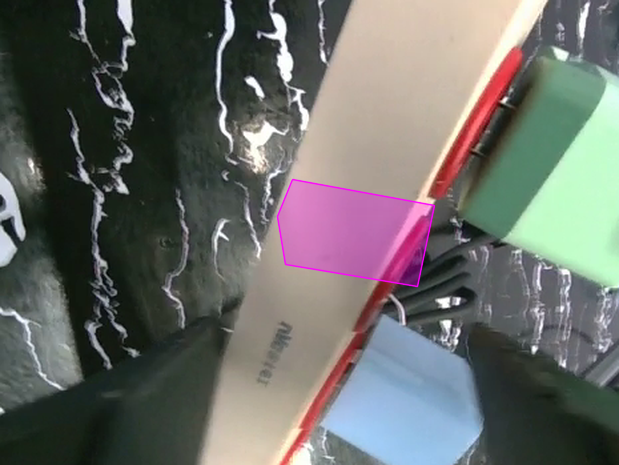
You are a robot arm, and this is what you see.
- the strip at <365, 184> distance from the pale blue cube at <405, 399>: 8.0 centimeters
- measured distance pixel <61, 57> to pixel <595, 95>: 16.9 centimeters
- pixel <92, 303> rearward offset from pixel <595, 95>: 10.7 centimeters
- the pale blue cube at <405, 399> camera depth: 15.4 centimeters
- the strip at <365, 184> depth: 10.5 centimeters
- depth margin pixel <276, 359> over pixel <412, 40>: 4.1 centimeters
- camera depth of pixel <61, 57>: 18.8 centimeters
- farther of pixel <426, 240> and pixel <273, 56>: Pixel <426, 240>
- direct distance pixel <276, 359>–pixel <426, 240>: 21.8 centimeters
